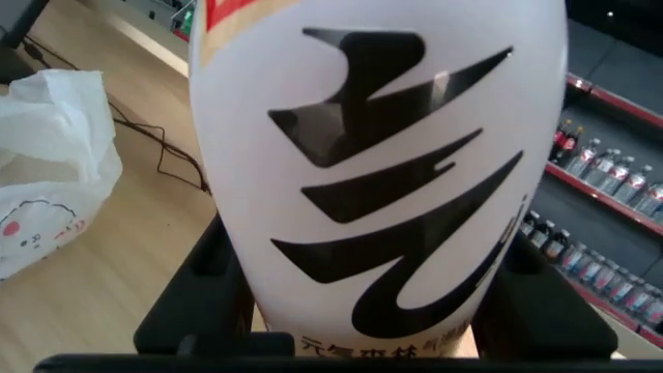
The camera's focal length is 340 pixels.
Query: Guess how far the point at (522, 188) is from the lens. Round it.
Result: Approx. 6 cm.
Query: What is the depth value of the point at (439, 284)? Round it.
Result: Approx. 7 cm.
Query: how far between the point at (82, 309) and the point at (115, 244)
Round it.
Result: Approx. 9 cm.
